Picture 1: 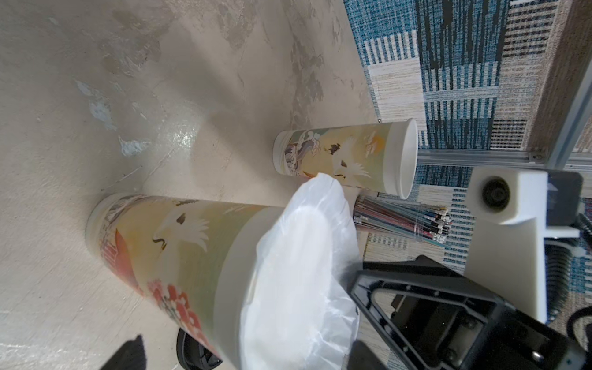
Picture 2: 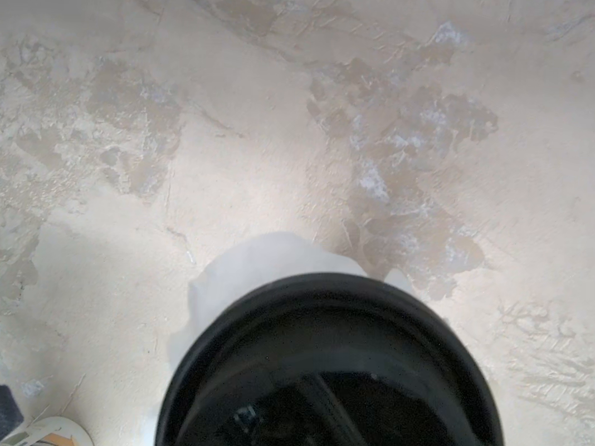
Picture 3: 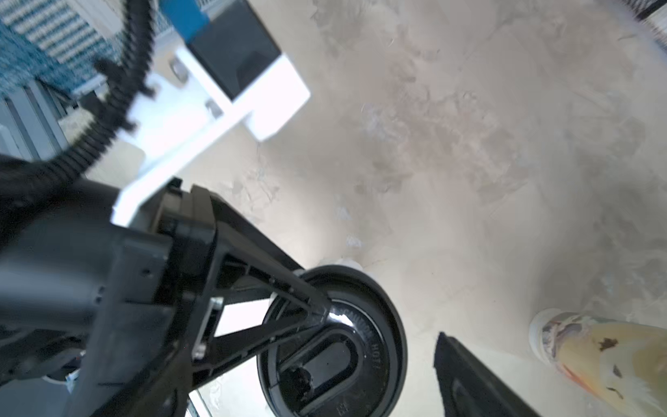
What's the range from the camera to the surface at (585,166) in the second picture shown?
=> 24.4 centimetres
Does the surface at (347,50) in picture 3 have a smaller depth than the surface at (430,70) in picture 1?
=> yes
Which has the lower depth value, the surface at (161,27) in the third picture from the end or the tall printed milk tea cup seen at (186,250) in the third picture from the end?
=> the tall printed milk tea cup seen at (186,250) in the third picture from the end
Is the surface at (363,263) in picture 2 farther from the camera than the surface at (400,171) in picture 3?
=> no
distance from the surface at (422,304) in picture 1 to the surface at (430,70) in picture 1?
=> 64.4 centimetres
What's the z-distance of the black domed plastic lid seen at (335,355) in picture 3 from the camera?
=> 15.3 centimetres
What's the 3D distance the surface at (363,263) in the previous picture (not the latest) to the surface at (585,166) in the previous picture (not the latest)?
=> 16.2 centimetres
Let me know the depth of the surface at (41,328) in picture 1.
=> 18.1 centimetres
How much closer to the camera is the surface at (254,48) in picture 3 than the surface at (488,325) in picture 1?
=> 7.3 centimetres
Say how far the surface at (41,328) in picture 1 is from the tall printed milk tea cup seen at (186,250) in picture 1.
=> 15.2 centimetres
